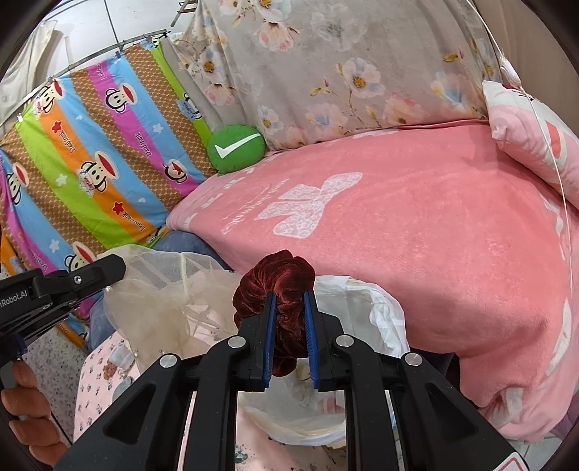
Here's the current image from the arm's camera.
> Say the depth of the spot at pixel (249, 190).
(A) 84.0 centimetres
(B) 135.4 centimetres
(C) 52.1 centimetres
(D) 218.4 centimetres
(A)
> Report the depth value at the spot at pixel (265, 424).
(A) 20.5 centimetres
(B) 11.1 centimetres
(A)
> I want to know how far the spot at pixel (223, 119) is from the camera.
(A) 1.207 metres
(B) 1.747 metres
(A)
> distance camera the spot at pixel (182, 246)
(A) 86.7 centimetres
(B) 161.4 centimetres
(A)
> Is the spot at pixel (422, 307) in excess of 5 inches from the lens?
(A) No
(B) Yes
(B)
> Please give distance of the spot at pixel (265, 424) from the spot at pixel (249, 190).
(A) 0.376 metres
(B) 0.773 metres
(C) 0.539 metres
(B)
